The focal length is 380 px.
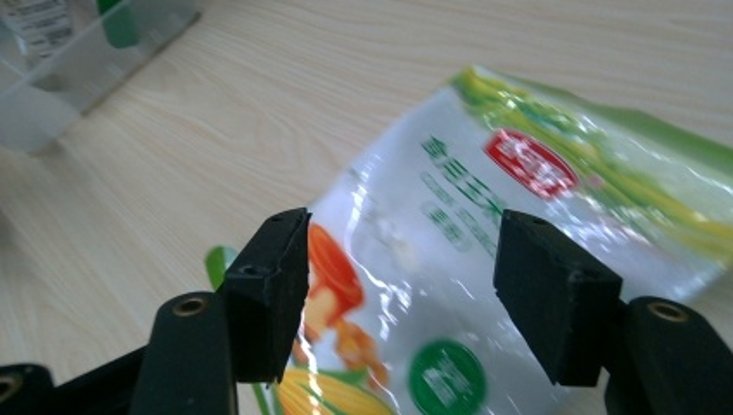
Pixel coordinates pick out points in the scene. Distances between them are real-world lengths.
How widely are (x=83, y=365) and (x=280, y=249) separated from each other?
8.06 inches

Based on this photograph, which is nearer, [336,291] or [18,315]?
[336,291]

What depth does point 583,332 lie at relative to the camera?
6.9 centimetres

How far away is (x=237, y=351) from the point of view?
0.070m

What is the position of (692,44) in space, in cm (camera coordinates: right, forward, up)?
(17.8, 20.4, 8.9)

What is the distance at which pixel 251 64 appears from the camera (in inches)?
12.27

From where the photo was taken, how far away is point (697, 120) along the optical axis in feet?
0.597

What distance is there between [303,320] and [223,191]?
0.146m

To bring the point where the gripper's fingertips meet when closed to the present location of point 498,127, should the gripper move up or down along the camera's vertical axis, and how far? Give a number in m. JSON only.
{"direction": "up", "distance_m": 0.041}

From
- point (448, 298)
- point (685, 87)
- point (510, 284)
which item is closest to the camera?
point (510, 284)

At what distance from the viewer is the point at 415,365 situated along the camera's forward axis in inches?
4.75

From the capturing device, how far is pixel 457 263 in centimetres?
13.5

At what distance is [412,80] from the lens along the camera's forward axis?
250 mm

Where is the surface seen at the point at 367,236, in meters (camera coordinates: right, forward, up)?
(0.000, 0.139, -0.011)

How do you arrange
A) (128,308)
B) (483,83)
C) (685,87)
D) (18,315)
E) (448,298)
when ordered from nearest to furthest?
(448,298) < (483,83) < (685,87) < (128,308) < (18,315)

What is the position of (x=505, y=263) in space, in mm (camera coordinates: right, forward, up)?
(35, 95, -14)

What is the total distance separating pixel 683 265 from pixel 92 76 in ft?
1.386

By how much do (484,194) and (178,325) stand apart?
116 millimetres

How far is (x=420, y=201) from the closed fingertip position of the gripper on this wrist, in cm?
3.6

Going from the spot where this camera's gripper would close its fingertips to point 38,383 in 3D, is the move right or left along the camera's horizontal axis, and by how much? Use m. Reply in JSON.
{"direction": "left", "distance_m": 0.057}

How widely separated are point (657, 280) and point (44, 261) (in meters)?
0.346

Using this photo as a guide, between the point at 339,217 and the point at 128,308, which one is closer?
the point at 339,217

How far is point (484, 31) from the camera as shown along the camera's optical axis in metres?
0.255

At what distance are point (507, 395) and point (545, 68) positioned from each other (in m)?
0.189

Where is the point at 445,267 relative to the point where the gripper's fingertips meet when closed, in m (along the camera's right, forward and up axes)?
(0.019, 0.022, -0.015)

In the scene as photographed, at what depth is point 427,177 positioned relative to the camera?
15.0cm
